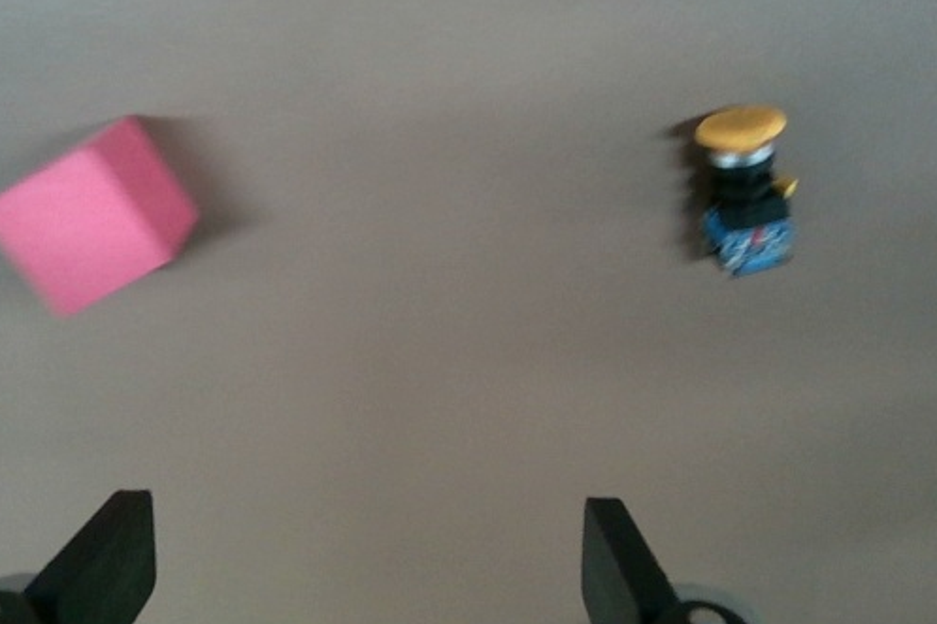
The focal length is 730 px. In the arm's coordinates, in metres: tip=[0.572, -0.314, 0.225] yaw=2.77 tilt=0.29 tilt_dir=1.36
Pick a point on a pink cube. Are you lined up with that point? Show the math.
Pink cube: at (104, 213)
Going straight down, the gripper lands at: (371, 217)
Error right in the picture ≈ -0.112 m
Error up in the picture ≈ 0.025 m
Picture right, in the arm's axes = (cos(yaw), sin(yaw)) = (cos(2.77), sin(2.77)) = (-0.932, 0.363)
Picture up, in the arm's axes = (-sin(yaw), cos(yaw)) = (-0.363, -0.932)
Move = error right × picture right + error up × picture up = -0.112 × (-0.932, 0.363) + 0.025 × (-0.363, -0.932) = (0.095, -0.064) m
New position = tip + move = (0.572, -0.314) + (0.095, -0.064) = (0.667, -0.378) m
Distance to move = √(0.095² + (-0.064)²) = 0.115 m
Lined up (within 0.02 m)? 0.115 ≥ 0.02, so no
